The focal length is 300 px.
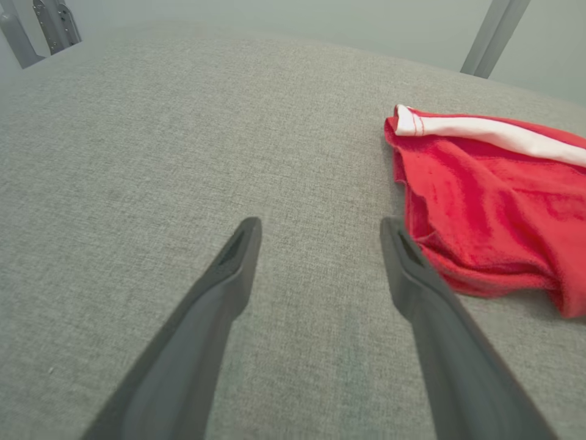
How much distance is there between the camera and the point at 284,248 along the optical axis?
15.6 centimetres

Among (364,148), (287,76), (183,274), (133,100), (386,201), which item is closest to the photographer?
(183,274)

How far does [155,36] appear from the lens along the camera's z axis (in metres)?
0.324

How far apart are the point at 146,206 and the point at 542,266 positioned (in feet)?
0.656

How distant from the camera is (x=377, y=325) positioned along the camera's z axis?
0.448ft

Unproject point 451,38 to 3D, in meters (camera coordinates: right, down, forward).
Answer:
(0.326, -0.374, 0.571)

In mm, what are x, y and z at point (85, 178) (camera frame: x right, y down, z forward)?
(-120, -25, 177)

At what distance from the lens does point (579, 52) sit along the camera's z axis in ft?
1.739

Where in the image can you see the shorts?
[531,201]

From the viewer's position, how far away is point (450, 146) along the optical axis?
0.180 m

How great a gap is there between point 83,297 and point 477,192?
0.201 m

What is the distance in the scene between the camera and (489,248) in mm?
136

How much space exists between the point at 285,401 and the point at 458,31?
2.351ft

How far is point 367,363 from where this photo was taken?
128mm

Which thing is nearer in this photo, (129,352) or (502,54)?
(129,352)

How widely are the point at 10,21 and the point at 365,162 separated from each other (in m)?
0.883

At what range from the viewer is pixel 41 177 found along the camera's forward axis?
176 millimetres

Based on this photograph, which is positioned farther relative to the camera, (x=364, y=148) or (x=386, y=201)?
(x=364, y=148)
